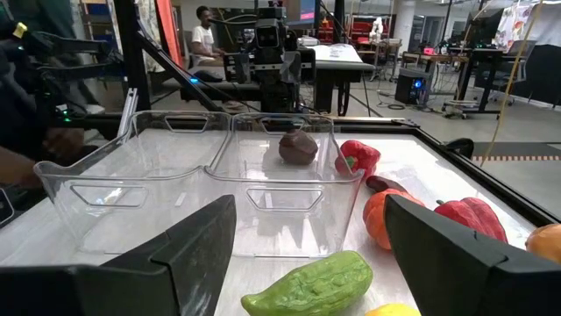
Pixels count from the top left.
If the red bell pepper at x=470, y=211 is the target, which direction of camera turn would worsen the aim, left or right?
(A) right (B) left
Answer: (B) left
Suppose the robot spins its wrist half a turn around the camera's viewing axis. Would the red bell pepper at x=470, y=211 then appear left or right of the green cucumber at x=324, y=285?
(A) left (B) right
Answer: (A) left
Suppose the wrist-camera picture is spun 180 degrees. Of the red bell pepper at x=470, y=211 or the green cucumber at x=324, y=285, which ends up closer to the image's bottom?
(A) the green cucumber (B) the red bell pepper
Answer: (B) the red bell pepper
